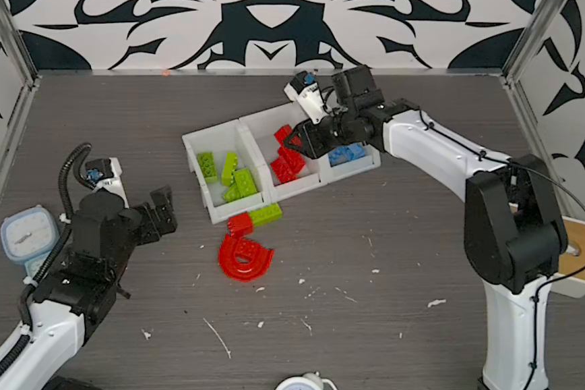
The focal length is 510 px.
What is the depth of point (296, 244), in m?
0.961
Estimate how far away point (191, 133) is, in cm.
102.2
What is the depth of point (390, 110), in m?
0.743
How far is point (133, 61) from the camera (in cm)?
126.2
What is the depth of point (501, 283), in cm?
56.3
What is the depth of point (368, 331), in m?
0.859
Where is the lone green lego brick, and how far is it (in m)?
(206, 159), 1.044 m
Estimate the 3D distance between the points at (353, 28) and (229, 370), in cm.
78.1
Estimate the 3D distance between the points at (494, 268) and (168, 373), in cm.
52.7
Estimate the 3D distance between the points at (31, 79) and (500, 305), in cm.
111.5
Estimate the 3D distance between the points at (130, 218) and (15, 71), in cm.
75.5
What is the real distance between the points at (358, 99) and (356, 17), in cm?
43.6
